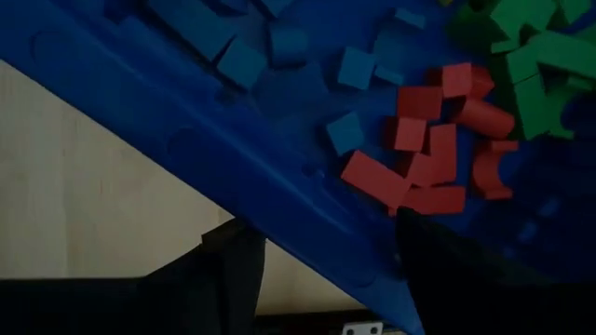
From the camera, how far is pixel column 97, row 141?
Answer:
252 mm
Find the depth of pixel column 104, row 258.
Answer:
275 mm
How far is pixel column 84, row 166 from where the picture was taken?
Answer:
253 mm
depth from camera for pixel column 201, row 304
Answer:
53 mm
